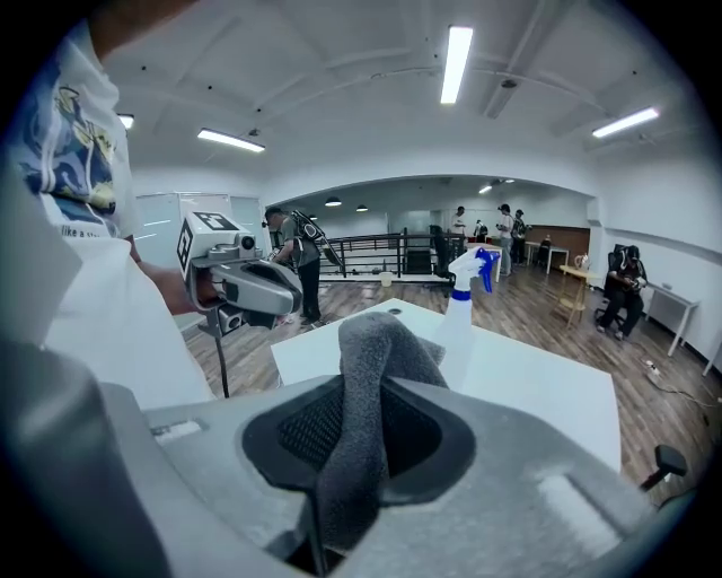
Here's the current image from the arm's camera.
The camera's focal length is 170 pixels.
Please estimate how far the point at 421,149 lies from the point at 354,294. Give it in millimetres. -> Best guess: 3023 mm.
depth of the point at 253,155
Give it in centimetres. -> Depth: 315.8 cm.
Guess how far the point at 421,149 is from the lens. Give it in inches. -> I'd say 101.6 in.
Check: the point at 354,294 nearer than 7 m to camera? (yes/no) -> yes
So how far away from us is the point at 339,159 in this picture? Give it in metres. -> Looks like 3.026 m.
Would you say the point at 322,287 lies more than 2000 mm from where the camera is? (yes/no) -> yes
